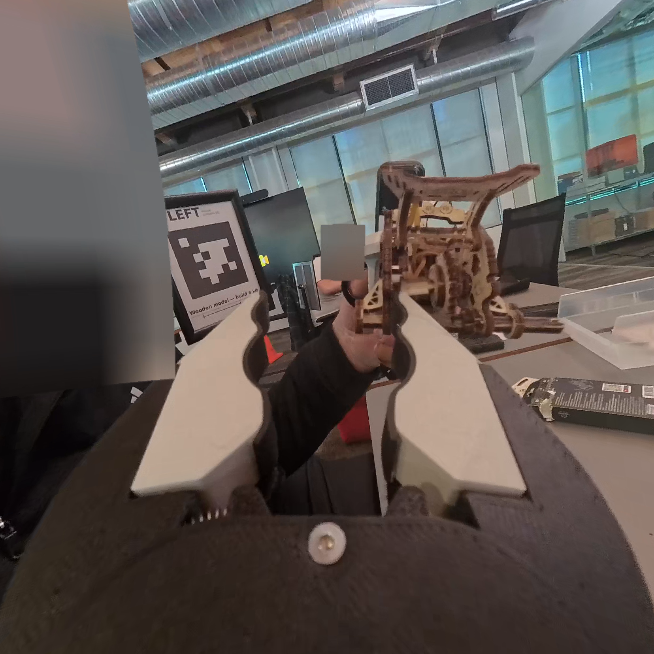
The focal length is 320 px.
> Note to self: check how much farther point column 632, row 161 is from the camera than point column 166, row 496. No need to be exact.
roughly 4.0 m
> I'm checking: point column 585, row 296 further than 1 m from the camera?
no
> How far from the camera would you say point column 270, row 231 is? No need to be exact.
roughly 3.8 m
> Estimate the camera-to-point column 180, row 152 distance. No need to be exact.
roughly 4.3 m
